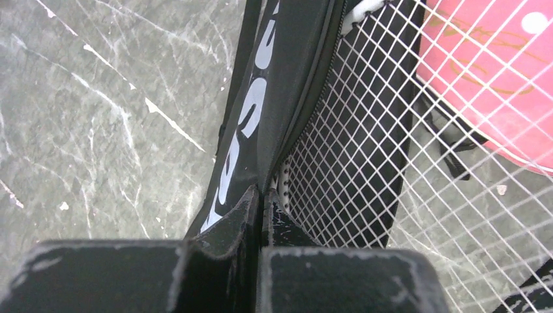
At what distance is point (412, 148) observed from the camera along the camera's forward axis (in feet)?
0.935

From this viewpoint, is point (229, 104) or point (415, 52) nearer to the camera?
point (415, 52)

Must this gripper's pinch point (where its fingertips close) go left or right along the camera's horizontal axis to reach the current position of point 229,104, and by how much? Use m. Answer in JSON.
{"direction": "left", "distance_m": 0.046}

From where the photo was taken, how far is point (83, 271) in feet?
0.105

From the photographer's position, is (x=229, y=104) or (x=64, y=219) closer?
(x=229, y=104)

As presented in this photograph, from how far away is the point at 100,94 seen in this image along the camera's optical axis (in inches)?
13.81

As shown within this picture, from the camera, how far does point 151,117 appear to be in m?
0.338

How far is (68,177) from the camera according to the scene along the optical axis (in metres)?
0.360

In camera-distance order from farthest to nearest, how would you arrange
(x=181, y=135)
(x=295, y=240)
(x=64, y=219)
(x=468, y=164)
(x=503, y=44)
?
(x=64, y=219) > (x=181, y=135) > (x=468, y=164) > (x=503, y=44) > (x=295, y=240)

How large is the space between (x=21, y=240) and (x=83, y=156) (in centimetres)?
14.9

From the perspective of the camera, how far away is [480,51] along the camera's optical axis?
9.73 inches

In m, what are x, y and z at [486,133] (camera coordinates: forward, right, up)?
(0.249, 0.188, 0.022)

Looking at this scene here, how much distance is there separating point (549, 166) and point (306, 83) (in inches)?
9.57

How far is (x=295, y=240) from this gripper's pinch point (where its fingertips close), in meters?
0.071

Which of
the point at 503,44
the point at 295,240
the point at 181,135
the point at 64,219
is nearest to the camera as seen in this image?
the point at 295,240

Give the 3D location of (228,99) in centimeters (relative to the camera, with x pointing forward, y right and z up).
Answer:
(31.9, -5.4, 6.7)

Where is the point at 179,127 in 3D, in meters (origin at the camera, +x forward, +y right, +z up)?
(0.331, -0.113, 0.036)

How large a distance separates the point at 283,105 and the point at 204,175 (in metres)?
0.198

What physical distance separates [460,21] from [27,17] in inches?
20.21

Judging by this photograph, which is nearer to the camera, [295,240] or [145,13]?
[295,240]

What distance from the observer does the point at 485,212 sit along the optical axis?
0.895 feet

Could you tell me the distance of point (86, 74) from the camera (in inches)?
13.95

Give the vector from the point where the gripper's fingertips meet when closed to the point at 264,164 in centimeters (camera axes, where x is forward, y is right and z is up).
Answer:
(0.1, 0.0, 1.4)

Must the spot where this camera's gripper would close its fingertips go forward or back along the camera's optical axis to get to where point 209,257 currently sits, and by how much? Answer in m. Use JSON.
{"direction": "back", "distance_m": 0.109}

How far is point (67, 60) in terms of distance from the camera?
35.9 cm

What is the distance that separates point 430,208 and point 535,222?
0.308ft

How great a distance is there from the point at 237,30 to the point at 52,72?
25.4cm
